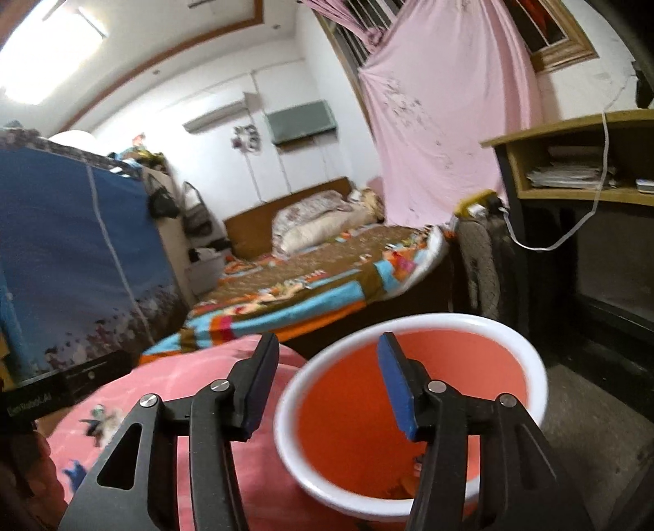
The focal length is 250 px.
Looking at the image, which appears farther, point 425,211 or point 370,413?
point 425,211

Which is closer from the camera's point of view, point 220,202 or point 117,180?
point 117,180

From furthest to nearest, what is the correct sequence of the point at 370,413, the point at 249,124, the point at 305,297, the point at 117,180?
the point at 249,124
the point at 117,180
the point at 305,297
the point at 370,413

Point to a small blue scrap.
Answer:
(75, 476)

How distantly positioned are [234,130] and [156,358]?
97.91 inches

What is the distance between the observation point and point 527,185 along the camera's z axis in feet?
1.290

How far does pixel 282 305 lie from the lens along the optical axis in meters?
0.708

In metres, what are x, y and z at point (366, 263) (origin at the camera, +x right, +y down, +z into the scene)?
(0.163, -0.037, 0.977)

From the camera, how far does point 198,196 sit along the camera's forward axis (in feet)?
7.644

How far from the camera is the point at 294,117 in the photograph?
2.275 metres

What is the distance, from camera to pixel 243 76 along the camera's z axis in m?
2.134

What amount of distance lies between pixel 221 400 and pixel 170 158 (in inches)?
118.87

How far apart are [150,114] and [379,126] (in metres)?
2.682

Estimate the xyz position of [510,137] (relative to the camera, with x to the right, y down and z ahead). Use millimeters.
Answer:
(373, -270, 345)

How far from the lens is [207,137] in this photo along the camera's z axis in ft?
7.350

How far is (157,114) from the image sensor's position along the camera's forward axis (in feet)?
6.689

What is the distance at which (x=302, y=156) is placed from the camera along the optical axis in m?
2.450

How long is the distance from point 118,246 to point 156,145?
1.826 metres
